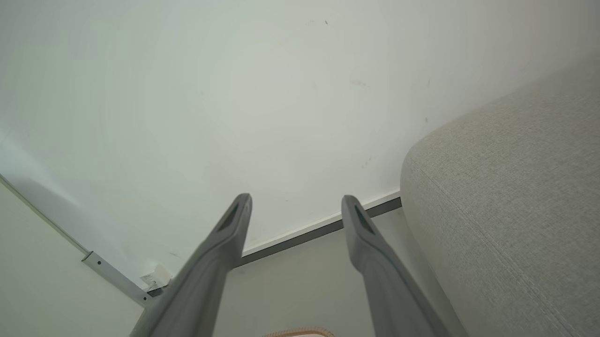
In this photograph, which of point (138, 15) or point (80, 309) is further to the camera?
point (80, 309)

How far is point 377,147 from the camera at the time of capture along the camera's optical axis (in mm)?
674

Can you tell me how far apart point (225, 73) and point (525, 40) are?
74.6cm

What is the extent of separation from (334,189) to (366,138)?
0.630 feet

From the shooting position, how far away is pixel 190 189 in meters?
0.772

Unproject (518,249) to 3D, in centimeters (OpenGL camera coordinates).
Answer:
(20.9, -6.0, -20.7)

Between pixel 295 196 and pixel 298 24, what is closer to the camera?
pixel 298 24

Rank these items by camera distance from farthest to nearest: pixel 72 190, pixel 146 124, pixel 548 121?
pixel 72 190
pixel 146 124
pixel 548 121

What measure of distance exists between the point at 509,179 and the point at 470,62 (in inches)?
18.32

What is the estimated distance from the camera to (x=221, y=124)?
2.156 ft

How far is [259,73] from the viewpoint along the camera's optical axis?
585 mm

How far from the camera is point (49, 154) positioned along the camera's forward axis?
0.722 m

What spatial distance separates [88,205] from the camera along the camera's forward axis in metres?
0.824

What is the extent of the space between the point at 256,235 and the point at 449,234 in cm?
68.5

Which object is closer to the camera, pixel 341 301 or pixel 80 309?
pixel 341 301

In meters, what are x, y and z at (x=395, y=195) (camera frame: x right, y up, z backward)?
(0.314, -0.029, -0.740)

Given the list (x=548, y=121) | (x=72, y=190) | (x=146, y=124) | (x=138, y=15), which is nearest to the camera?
(x=548, y=121)

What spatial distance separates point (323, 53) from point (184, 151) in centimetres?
48.7

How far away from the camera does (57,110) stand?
64.6 cm

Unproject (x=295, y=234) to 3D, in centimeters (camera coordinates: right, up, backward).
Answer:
(-1.2, -17.8, -84.3)

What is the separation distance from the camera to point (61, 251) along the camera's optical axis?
0.717 m

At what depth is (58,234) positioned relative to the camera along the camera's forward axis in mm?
728

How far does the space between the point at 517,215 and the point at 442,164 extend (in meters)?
0.133
